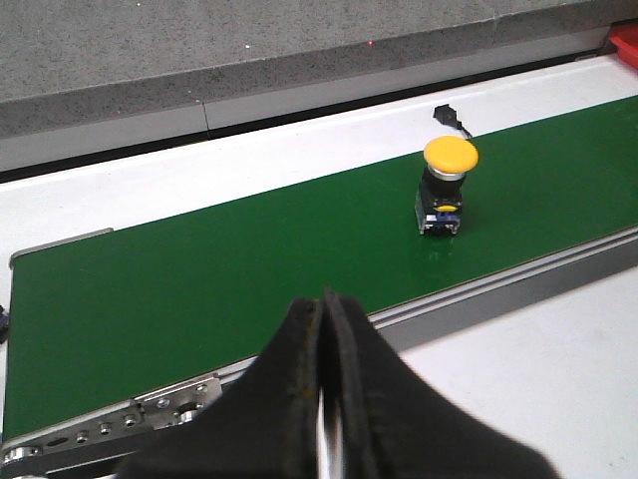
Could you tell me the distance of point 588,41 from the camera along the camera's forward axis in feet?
2.294

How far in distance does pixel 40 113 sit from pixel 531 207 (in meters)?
0.480

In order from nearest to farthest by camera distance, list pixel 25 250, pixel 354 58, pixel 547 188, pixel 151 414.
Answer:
pixel 151 414
pixel 25 250
pixel 547 188
pixel 354 58

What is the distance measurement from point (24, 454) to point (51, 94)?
0.345m

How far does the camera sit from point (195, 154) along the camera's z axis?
0.572 m

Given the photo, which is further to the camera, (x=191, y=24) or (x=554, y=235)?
(x=191, y=24)

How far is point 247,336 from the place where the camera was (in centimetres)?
33.3

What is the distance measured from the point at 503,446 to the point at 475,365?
13.98 inches

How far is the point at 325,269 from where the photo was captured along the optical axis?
0.371 meters

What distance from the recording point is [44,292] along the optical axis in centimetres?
36.0

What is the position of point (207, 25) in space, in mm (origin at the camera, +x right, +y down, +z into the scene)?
(-134, -230, 590)

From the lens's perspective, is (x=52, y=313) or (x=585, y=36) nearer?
(x=52, y=313)

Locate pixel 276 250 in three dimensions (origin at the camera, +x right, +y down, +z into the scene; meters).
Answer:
(-0.034, 0.026, 0.384)

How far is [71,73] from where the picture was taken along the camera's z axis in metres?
0.514

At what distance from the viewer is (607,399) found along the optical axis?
370 millimetres

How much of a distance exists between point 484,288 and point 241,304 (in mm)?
183

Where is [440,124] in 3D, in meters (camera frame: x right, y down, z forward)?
(0.150, -0.116, 0.609)

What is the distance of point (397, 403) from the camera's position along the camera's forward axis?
0.235ft

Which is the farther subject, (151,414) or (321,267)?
(321,267)

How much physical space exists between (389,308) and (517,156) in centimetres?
21.3

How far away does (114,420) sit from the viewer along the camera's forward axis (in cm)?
30.1

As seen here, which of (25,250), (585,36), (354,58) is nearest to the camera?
(25,250)

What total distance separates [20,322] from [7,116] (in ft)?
0.828
